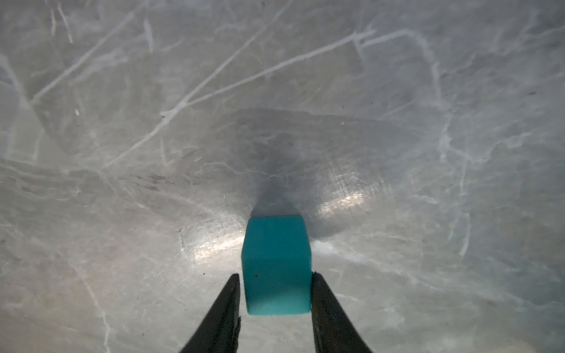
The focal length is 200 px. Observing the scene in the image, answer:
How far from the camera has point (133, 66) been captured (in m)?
0.087

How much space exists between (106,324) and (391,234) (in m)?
0.195

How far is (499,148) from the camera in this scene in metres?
0.097

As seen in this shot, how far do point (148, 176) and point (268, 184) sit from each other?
2.43 inches

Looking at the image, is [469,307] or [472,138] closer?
[472,138]

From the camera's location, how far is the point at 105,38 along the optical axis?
0.084 meters

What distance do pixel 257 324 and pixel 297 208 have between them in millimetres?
86

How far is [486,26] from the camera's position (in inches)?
3.21

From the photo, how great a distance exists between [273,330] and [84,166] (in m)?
0.146

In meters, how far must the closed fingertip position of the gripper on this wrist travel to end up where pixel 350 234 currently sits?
0.049

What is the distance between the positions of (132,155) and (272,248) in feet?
0.266

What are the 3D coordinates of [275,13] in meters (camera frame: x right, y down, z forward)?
(0.000, -0.060, 0.081)

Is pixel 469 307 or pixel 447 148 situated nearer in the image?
pixel 447 148

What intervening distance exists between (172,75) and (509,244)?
198 mm

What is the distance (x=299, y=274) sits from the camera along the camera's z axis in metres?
0.083

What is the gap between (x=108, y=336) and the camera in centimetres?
13.9

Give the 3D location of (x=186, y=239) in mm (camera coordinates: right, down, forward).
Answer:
(-52, 37, 114)

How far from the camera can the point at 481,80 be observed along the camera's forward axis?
88 mm

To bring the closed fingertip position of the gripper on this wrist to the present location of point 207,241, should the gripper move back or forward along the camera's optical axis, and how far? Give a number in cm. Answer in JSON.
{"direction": "forward", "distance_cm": 2.0}

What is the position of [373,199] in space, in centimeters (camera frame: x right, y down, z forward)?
(5.2, 1.4, 10.6)

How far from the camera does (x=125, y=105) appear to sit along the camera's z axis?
0.301 feet

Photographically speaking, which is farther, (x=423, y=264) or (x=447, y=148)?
(x=423, y=264)

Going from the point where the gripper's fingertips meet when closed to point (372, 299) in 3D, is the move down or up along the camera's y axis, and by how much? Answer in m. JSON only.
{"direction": "down", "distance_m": 0.026}

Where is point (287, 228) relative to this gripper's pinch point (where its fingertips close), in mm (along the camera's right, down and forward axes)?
(7, -24, 4)

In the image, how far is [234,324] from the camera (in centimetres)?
8.0
